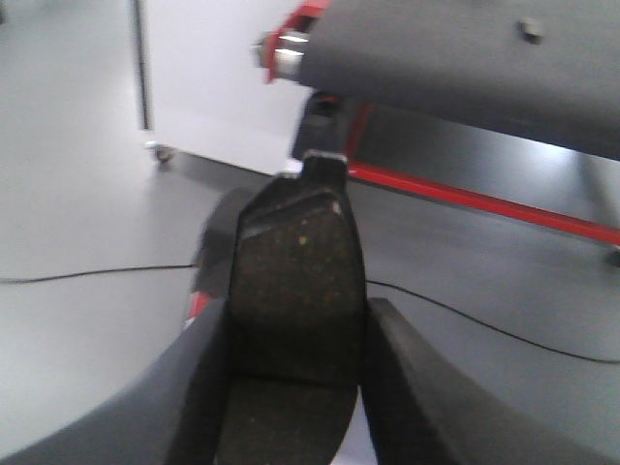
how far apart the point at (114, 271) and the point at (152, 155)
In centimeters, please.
59.1 centimeters.
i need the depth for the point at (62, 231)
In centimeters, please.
149.5 centimeters.
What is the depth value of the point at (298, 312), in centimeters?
12.5 centimeters.
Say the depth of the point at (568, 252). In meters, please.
1.680 meters.
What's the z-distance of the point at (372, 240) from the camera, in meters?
1.619 meters.
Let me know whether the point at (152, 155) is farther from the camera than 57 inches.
Yes.
